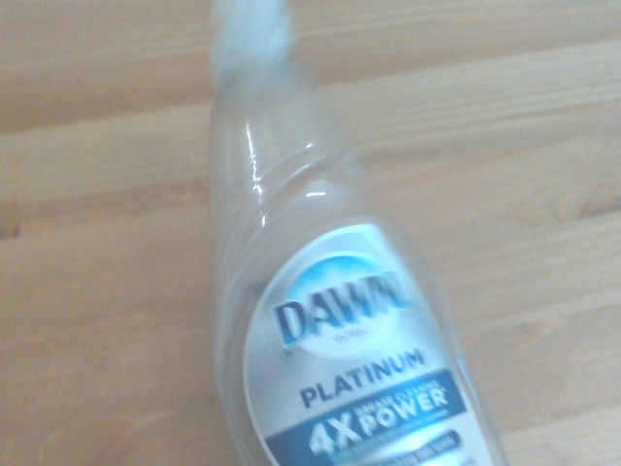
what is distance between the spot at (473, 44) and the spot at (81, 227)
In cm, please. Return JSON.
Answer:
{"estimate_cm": 25.1}
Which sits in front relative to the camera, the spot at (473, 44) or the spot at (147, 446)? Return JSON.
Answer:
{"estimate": "spot at (147, 446)"}
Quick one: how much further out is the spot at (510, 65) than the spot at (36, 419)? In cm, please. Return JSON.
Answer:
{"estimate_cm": 9.1}
